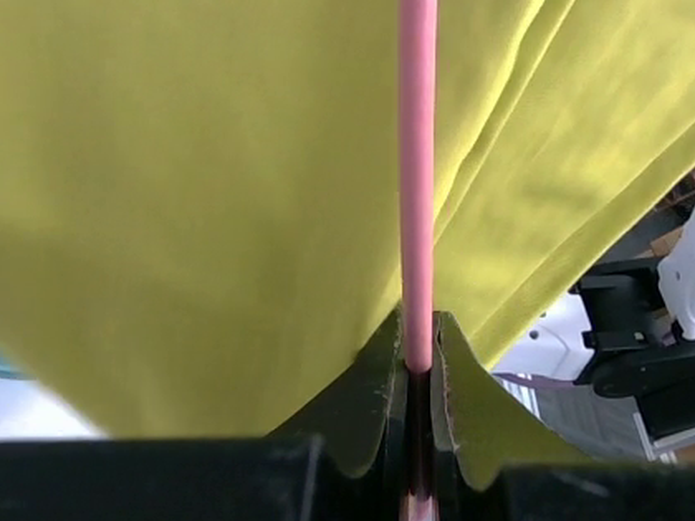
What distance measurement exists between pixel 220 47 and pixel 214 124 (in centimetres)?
1.9

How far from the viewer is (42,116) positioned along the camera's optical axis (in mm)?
170

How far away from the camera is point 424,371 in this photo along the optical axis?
0.107 m

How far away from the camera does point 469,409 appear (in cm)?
8.8

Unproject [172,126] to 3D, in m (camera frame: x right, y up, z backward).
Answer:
(-0.044, 0.034, -0.167)

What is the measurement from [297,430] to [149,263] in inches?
4.34

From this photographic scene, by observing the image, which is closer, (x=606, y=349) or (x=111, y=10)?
(x=111, y=10)

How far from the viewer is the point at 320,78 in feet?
0.488

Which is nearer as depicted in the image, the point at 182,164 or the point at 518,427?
the point at 518,427

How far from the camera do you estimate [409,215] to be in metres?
0.104

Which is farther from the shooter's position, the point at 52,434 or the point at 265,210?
the point at 52,434

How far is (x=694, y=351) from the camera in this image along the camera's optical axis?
0.455 metres

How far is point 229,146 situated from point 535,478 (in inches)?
5.62

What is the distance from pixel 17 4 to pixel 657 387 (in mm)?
502

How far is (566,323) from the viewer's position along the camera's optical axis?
46.9 cm

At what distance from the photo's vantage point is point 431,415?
3.42 inches

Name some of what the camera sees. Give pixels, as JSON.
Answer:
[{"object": "pink hanger", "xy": [419, 96]}]

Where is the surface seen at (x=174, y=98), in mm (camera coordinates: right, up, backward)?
(-43, 40, -165)
